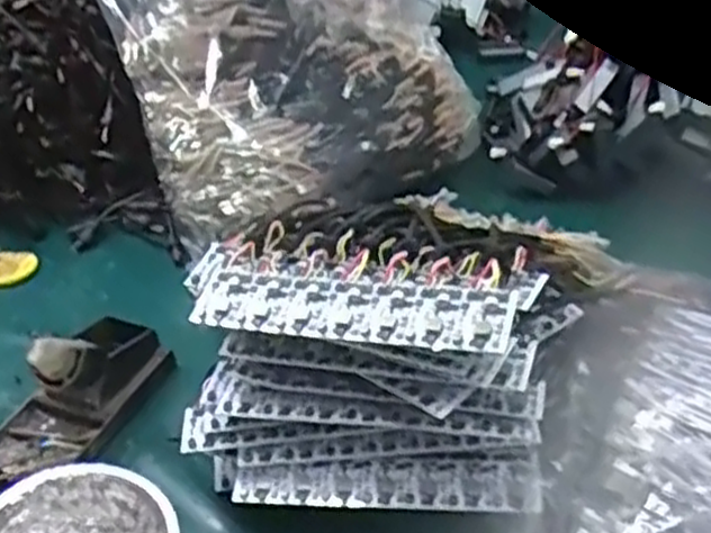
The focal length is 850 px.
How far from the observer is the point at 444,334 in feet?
1.421

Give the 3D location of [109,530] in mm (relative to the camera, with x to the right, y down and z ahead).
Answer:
(-151, 162, 507)

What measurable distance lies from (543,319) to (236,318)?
0.214 meters

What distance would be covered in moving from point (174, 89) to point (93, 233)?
6.24 inches

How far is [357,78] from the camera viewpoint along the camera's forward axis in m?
0.751

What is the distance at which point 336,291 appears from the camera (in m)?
0.469

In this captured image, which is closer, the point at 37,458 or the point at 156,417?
the point at 37,458

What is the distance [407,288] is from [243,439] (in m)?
0.136

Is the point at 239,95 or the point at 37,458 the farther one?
the point at 239,95

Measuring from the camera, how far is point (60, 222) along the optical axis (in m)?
0.786

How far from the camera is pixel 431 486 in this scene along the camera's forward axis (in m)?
0.493

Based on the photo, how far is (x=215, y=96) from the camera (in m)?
0.713

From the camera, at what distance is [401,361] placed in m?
0.460

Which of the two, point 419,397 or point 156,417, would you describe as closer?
point 419,397

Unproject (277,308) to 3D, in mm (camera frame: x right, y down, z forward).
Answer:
(-43, 23, 470)

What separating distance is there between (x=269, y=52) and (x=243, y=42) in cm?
2.4

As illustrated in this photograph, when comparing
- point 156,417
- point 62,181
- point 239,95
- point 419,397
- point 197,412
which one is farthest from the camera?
point 62,181

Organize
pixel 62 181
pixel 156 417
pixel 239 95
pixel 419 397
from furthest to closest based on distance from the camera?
pixel 62 181 > pixel 239 95 > pixel 156 417 > pixel 419 397

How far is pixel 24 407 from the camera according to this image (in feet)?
1.943

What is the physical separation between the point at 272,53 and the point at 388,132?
120 mm

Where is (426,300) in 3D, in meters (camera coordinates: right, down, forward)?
(0.037, 0.018, 0.451)

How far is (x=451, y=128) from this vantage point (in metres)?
0.798

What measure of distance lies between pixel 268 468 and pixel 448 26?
27.10 inches
